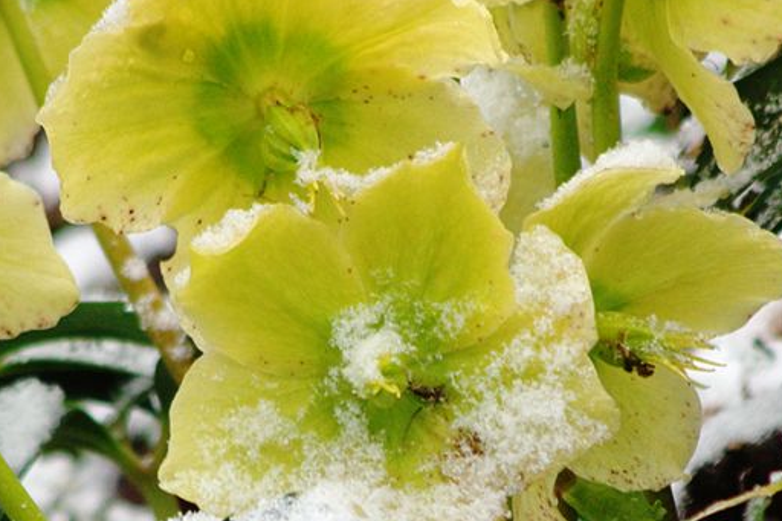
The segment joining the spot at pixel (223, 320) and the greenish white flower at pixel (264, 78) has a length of 4.6 centimeters.
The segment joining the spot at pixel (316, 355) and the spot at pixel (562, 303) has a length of 4.2 centimeters.
